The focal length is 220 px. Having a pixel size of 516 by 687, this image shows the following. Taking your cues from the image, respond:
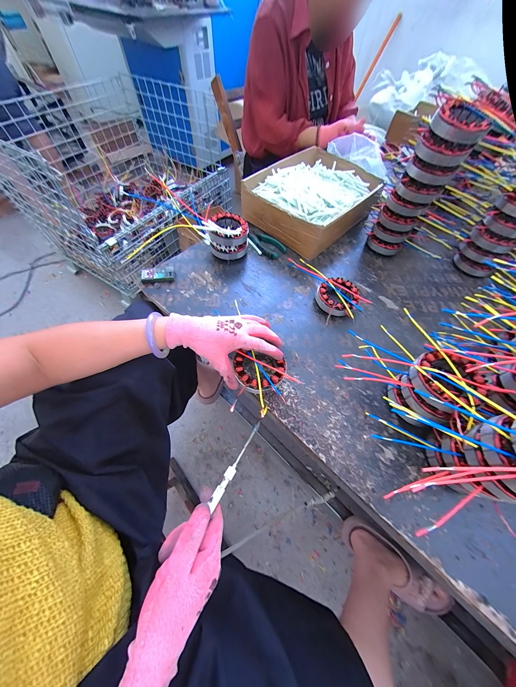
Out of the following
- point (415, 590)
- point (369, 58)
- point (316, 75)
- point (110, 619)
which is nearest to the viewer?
point (110, 619)

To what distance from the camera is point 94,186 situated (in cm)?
125.4

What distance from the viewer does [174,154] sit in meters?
1.244

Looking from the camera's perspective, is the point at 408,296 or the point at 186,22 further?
the point at 186,22

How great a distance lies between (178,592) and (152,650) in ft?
0.118

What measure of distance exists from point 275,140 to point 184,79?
1023 mm

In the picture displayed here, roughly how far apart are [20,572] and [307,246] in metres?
0.615

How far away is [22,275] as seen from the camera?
1.229 m

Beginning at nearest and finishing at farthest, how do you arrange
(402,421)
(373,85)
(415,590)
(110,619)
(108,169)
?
(110,619)
(402,421)
(415,590)
(373,85)
(108,169)

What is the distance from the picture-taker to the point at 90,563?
10.12 inches

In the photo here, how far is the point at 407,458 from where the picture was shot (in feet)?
1.084

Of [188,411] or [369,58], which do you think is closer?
[188,411]

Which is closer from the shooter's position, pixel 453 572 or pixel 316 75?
pixel 453 572

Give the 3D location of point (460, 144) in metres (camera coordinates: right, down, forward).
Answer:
(0.334, -0.329, 0.363)

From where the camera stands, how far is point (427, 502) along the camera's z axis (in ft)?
0.992

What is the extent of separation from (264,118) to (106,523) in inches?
46.56

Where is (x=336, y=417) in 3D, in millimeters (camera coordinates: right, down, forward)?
(126, 119, 354)

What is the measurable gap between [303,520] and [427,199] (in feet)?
3.063

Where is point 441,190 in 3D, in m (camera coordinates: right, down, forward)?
(0.365, -0.305, 0.437)

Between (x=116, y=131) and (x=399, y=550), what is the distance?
2133 mm

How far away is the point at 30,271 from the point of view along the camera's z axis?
1.243 metres

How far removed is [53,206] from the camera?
87.7cm

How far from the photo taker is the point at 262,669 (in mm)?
288
